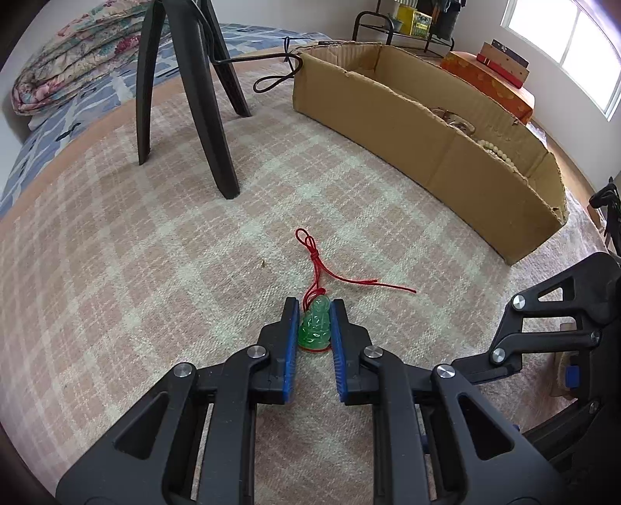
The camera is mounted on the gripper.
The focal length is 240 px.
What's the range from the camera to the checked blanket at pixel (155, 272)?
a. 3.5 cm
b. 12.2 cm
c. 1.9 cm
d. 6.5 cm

b

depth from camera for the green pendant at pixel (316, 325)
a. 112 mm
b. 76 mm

a

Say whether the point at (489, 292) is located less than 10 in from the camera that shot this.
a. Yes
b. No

a

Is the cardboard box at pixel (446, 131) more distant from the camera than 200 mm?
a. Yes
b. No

b

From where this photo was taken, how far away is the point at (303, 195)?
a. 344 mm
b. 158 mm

b

